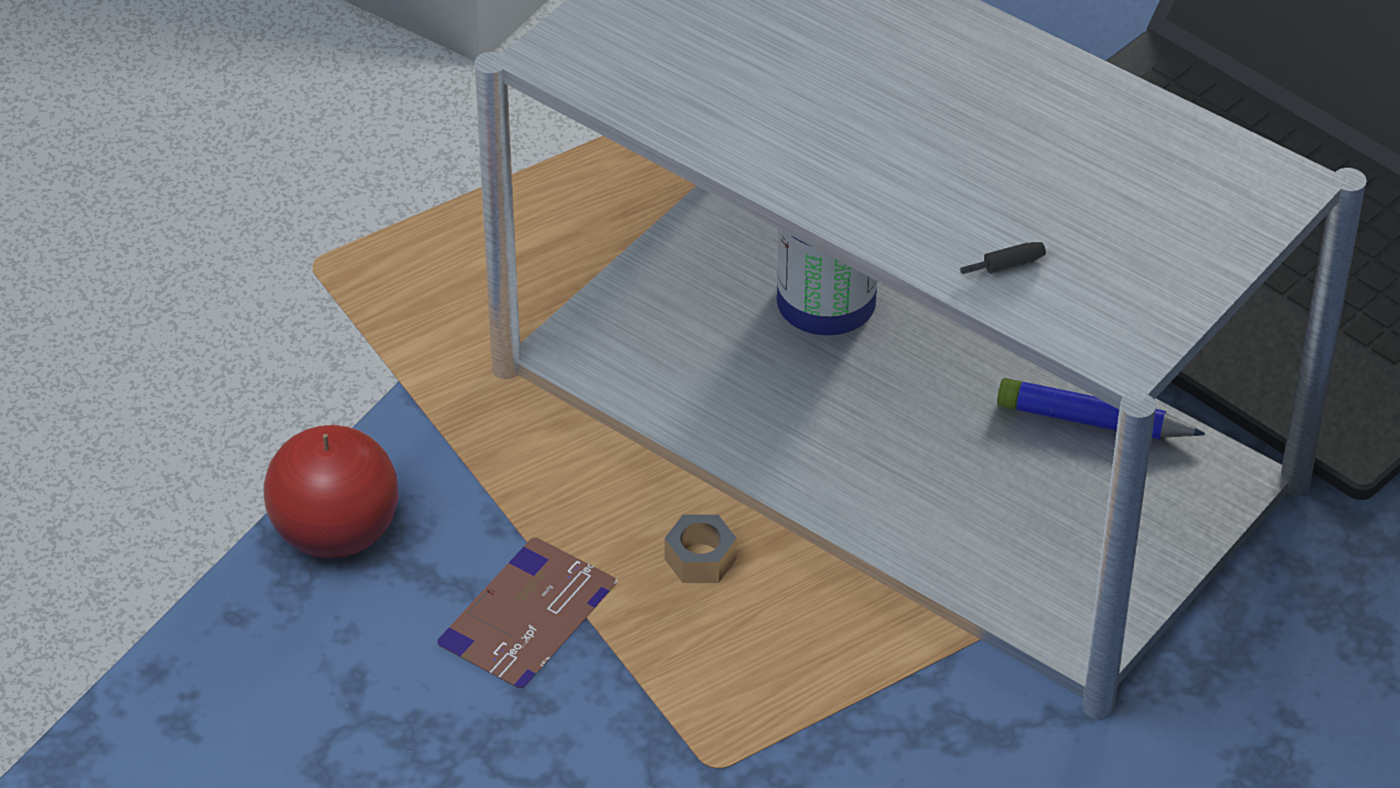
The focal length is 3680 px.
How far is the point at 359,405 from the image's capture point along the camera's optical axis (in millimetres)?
2979

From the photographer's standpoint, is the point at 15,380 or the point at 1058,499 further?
the point at 15,380

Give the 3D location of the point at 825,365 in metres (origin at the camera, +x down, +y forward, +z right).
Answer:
(-0.015, 1.976, 0.067)

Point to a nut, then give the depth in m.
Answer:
[703, 535], 1.896 m

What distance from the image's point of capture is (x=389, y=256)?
2.045 meters

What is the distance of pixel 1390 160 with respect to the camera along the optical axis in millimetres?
2079

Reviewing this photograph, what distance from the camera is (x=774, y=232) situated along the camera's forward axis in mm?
2046

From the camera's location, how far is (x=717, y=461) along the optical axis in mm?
1928

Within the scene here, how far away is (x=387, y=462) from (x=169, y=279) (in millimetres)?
1241

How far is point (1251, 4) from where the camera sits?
6.962 ft

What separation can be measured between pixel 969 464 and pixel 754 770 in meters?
0.225

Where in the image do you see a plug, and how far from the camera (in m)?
(1008, 258), 1.720 m

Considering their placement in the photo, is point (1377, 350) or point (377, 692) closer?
point (377, 692)

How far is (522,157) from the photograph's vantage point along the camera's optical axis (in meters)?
3.180

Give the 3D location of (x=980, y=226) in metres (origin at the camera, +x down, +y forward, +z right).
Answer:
(-0.080, 1.747, 0.133)

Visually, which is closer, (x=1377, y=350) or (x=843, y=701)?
(x=843, y=701)

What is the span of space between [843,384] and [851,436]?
3.8 cm

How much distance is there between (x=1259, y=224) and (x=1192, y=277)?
50 mm

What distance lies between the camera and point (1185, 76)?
213.2 cm
